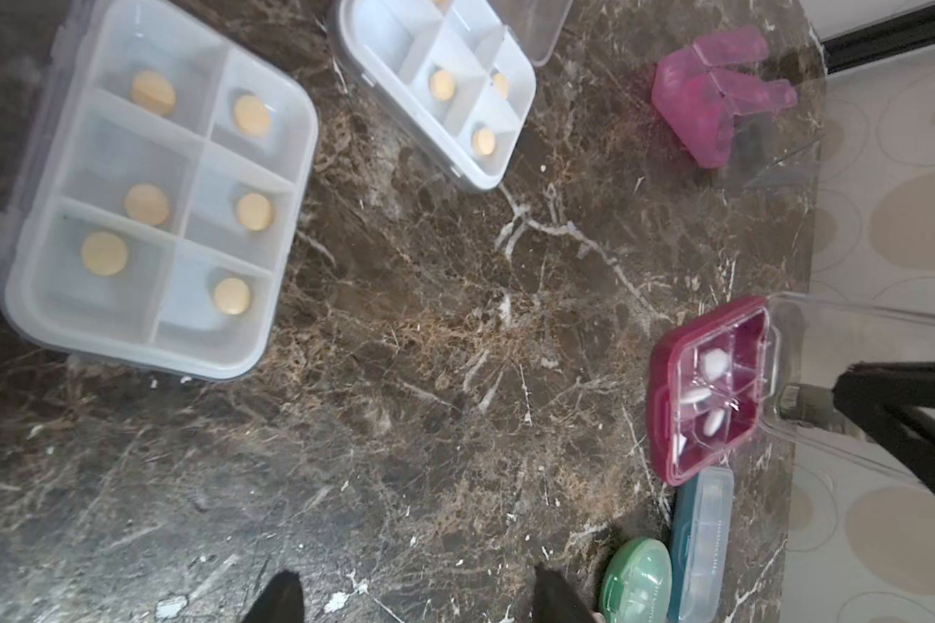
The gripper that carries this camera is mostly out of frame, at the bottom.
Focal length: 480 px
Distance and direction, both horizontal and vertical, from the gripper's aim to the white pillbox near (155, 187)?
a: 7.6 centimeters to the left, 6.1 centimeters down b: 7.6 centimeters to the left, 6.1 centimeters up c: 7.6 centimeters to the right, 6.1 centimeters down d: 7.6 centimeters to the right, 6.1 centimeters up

b

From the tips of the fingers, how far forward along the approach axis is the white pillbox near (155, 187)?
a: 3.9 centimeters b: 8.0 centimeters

b

